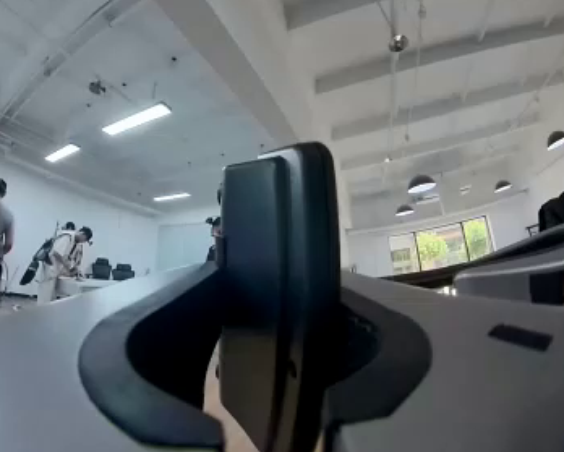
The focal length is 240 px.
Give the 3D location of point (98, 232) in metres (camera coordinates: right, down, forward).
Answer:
(-4.812, 0.454, 5.622)

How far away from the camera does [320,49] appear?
277.2 cm

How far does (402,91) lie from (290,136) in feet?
10.21

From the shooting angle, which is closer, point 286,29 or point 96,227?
point 286,29

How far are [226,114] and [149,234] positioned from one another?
482.0 cm

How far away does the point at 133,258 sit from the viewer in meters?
6.53

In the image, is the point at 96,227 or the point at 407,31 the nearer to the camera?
the point at 407,31

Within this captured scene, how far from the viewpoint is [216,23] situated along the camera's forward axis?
2.775 ft

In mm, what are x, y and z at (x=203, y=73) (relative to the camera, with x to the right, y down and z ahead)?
(-1111, -2130, 2887)

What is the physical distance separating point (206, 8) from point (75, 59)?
307.5 cm

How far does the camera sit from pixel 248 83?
1.30 metres

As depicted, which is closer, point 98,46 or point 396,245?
point 98,46

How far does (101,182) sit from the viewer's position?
5393 mm

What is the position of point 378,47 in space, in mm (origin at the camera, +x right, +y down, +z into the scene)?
(1481, -2419, 2787)

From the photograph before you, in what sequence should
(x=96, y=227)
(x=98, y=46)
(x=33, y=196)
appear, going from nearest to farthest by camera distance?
(x=98, y=46) < (x=33, y=196) < (x=96, y=227)

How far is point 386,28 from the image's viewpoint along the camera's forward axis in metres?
2.42

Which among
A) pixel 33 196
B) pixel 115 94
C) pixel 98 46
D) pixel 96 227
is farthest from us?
pixel 96 227

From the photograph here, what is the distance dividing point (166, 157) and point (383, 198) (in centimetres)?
646.1

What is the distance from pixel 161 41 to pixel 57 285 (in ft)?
12.93

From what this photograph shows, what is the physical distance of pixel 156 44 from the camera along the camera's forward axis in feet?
7.24

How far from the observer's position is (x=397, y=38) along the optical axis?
1.74 m

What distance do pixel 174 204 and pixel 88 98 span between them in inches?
175.67

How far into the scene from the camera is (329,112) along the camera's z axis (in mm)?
4262
